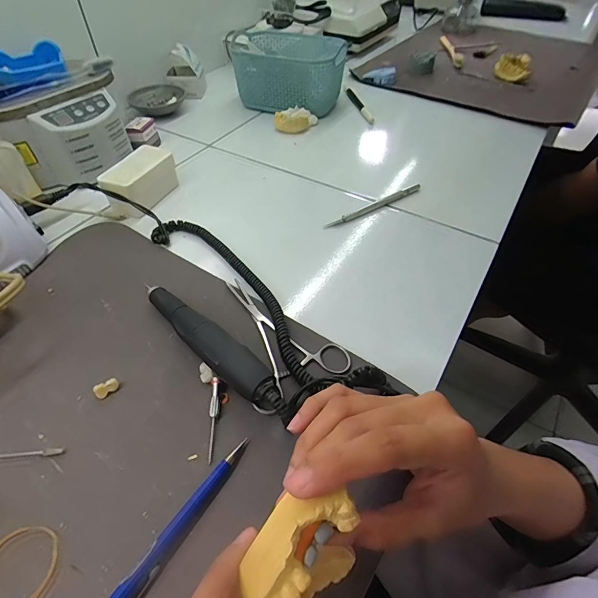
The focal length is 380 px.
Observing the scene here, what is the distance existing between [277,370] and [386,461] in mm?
143

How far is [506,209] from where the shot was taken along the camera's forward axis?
794mm

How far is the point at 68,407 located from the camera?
0.276 m

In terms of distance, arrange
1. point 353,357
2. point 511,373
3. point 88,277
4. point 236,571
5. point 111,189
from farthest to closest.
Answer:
point 511,373 → point 111,189 → point 88,277 → point 353,357 → point 236,571

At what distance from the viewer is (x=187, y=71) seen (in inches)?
25.63

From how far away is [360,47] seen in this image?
76.4 cm

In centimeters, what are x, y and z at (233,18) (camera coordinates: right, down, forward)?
(-13.9, -59.1, 80.6)

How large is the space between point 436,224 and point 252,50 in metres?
0.373

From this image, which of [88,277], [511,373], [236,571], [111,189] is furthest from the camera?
[511,373]

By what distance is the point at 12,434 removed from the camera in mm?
262

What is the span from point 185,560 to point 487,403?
109.0cm

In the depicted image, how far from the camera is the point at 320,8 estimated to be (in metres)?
0.728

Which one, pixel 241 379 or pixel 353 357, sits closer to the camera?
pixel 241 379

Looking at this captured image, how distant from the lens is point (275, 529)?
0.518 ft

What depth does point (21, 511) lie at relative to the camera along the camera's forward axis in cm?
23.1

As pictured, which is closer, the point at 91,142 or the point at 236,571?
the point at 236,571

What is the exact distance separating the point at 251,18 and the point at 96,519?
2.979 ft

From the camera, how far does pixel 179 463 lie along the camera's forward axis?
0.822 ft

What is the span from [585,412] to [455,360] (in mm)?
342

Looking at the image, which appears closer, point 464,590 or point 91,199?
point 464,590

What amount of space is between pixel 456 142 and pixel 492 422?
0.797 meters

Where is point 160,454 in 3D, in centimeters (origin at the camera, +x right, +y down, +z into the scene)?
(-9.3, 10.4, 25.5)

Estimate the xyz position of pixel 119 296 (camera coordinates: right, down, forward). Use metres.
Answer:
(-0.163, -0.002, 0.346)
